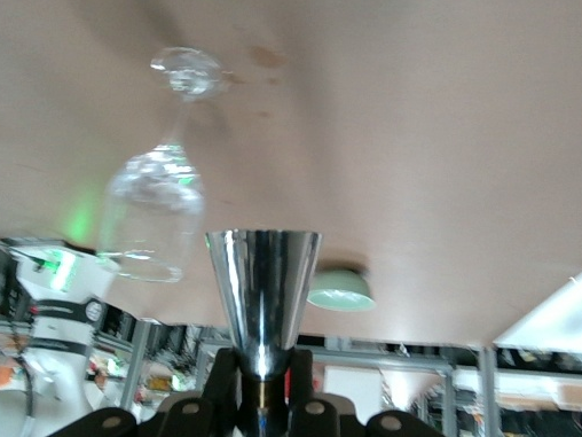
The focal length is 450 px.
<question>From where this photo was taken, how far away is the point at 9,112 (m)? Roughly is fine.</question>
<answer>0.51 m</answer>
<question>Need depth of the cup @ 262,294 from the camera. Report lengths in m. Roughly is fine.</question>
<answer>0.14 m</answer>
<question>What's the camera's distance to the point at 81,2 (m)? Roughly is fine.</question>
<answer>0.36 m</answer>
